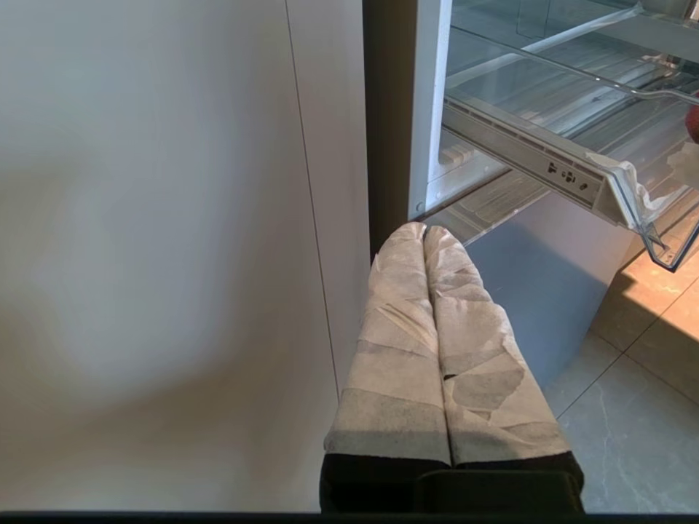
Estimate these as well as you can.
Can you tell how far the surface at <10, 108> is from the camera? (Unit: inches) Number only.

10.5

Distance between the surface at <89, 409> and the surface at <654, 239> please
(Unit: inches) Number only.

20.0

Could you check if the surface at <253, 254> is closer to the camera than 40 inches? (Y/N)

Y

what is distance of the surface at <549, 57> to the camera
(Unit: inches) Number only.

24.5

Find the distance between the surface at <89, 409> and the camera. (Unit: inches) Number only.

16.7

Give me the range from the camera to the surface at <654, 239>. (Unit: inches) Number only.

15.5

How far is it from the surface at <549, 57> over to the surface at <253, 254>? (Unit: inches) Number only.

18.9

